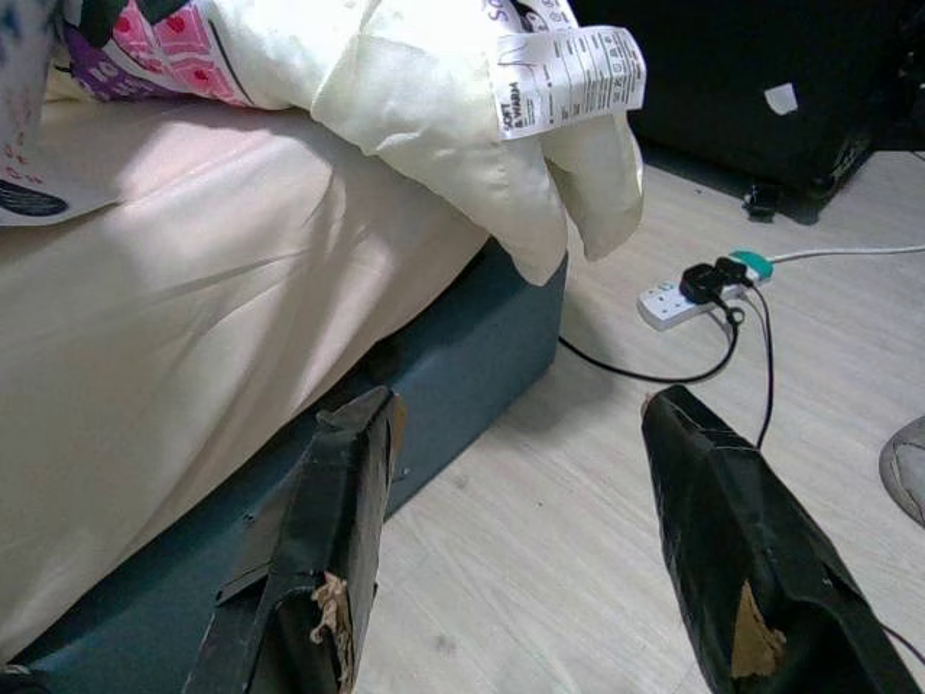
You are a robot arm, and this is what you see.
For the white care label @ <560, 78>, the width is 4.9 centimetres.
